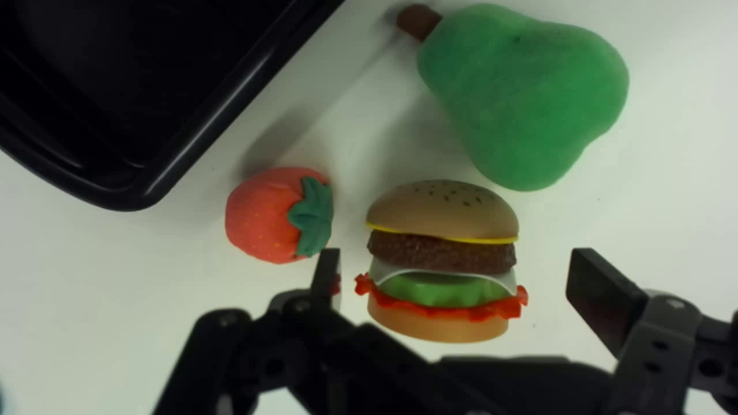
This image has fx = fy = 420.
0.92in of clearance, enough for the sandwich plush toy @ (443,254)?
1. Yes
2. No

2. No

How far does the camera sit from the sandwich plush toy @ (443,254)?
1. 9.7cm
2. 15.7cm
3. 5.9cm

2. 15.7cm

